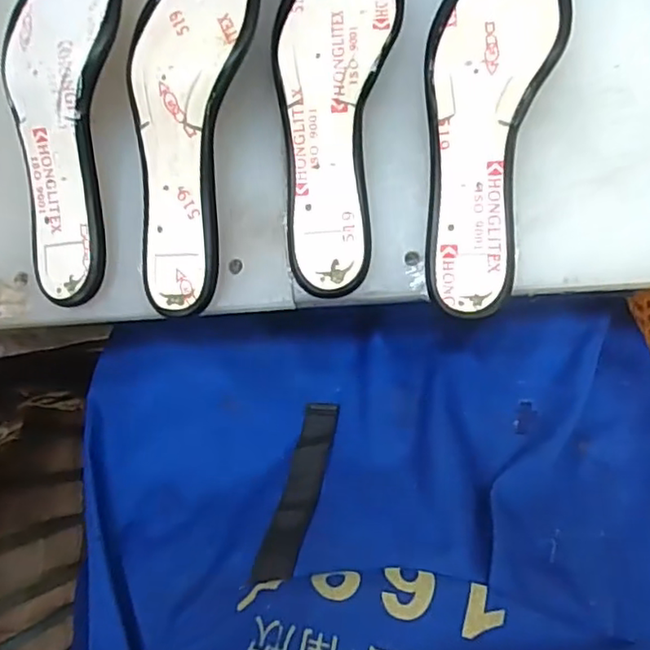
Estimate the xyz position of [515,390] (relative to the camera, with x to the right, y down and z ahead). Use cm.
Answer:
(13.5, 4.6, 44.6)

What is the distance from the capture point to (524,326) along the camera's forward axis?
47.3 centimetres

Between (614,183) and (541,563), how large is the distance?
24.1cm

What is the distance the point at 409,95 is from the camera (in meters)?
0.401

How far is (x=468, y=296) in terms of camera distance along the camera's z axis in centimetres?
38.9

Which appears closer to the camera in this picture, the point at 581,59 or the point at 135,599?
the point at 135,599

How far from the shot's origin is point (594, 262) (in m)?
0.401

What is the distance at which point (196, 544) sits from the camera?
1.270 feet

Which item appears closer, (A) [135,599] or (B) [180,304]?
(A) [135,599]

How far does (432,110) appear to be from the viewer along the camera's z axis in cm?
39.5

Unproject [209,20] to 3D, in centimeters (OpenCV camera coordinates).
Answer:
(-7.4, -19.3, 38.2)

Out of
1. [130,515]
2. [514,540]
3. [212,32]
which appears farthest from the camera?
[130,515]

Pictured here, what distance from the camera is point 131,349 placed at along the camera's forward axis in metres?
0.487

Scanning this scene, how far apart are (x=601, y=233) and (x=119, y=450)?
36.9cm

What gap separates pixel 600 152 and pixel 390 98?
14.1 centimetres

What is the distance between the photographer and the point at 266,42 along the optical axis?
0.389 meters

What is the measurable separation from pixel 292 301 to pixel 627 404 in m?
0.254

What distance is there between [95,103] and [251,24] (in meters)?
0.115

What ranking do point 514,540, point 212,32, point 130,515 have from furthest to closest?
point 130,515
point 212,32
point 514,540

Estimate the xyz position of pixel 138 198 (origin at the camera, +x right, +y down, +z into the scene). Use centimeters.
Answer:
(-12.6, -8.6, 40.6)

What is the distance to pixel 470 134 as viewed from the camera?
38.8 cm

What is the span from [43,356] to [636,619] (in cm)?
75.5

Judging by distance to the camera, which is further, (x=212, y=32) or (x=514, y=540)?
(x=212, y=32)
